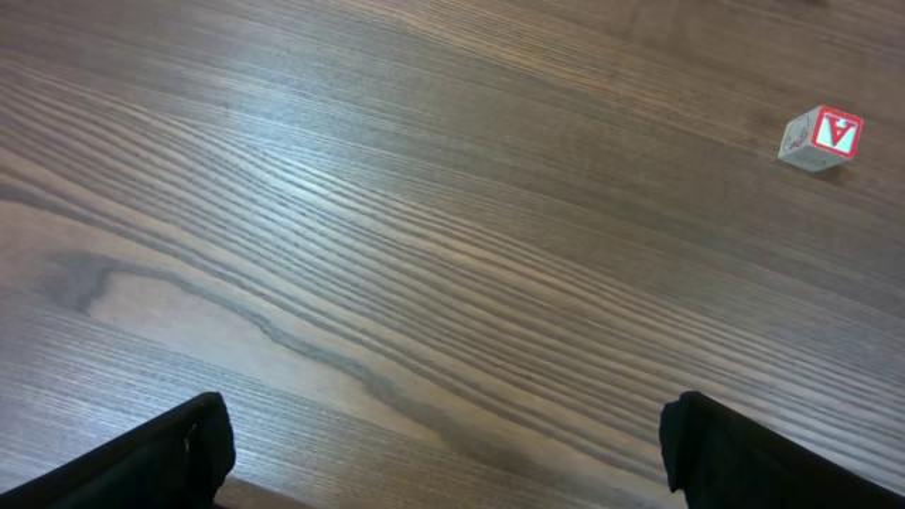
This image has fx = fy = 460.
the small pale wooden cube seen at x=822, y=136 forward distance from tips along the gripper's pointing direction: 234mm
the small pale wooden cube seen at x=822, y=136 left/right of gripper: Right
